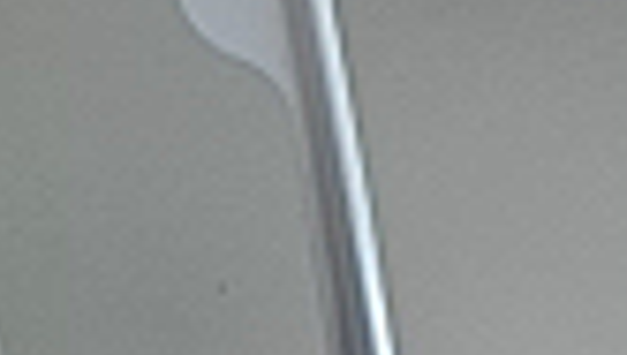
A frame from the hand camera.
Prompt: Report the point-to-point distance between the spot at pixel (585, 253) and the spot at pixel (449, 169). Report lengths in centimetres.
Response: 4.6

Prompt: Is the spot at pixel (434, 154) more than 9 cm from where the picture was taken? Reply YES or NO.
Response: YES.

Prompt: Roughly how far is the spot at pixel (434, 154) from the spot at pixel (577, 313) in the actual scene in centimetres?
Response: 6.1

